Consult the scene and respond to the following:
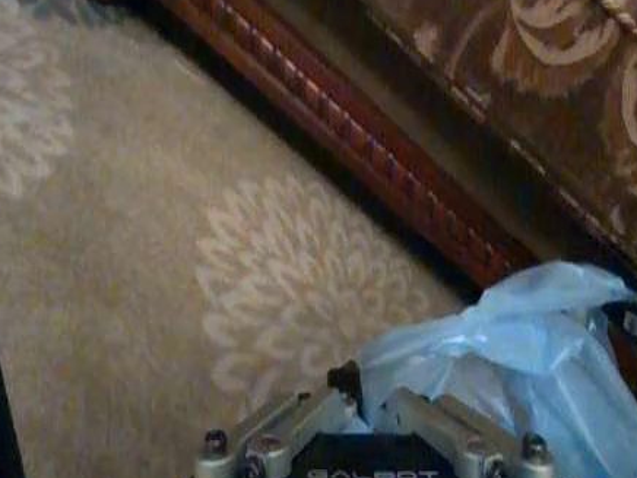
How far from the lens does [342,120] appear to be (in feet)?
2.311

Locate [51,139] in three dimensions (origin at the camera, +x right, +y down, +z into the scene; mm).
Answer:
(-302, -85, 544)

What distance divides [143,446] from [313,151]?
1.697 feet

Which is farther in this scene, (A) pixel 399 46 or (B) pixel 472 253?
(B) pixel 472 253

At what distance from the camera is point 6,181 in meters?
0.484

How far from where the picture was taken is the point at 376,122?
2.313 feet

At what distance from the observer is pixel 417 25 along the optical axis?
553 mm

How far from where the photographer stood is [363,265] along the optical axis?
2.506ft

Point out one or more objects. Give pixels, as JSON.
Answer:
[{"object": "crumpled film", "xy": [547, 363]}]

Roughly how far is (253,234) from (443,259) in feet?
1.405

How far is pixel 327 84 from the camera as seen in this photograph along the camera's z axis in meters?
0.690

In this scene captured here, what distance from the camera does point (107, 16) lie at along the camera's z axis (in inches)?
28.51

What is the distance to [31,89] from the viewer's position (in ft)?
1.852

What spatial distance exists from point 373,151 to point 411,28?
184mm

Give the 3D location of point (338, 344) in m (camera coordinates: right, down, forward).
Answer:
(0.027, 0.105, 0.639)

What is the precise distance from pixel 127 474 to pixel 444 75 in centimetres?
46.8

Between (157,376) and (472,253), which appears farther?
(472,253)

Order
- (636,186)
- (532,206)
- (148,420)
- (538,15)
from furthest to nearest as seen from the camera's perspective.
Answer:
1. (532,206)
2. (636,186)
3. (538,15)
4. (148,420)
